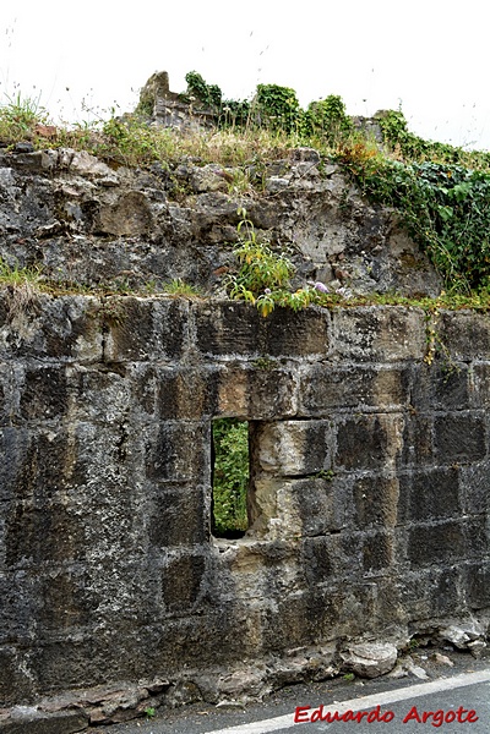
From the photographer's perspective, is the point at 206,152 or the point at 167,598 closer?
the point at 167,598

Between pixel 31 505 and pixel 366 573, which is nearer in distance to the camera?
pixel 31 505

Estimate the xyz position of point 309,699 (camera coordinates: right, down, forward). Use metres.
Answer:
(0.39, 2.00, 4.11)

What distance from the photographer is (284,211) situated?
507cm

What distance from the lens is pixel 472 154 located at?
281 inches

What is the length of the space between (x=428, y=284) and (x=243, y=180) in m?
1.72

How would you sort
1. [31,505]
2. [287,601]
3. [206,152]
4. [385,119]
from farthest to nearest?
[385,119] → [206,152] → [287,601] → [31,505]

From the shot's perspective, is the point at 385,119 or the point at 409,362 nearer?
the point at 409,362

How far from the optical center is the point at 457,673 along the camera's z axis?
448cm

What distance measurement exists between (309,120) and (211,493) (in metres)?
8.36

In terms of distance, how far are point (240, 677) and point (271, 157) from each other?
146 inches

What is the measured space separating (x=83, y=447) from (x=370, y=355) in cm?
196

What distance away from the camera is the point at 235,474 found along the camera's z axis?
8.24m

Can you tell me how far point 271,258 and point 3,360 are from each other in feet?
6.16

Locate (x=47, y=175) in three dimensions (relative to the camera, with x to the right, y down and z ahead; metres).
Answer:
(-1.30, -1.26, 4.48)

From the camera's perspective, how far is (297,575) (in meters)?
4.27

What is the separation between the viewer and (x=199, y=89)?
11188 mm

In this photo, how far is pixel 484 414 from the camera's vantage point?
16.3ft

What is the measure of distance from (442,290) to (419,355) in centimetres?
96

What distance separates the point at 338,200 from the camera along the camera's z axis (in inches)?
209

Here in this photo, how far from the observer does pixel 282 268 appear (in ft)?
14.4

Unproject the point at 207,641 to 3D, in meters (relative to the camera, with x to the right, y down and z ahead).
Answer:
(-0.22, 1.62, 4.02)

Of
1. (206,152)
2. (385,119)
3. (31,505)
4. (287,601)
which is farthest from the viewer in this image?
(385,119)
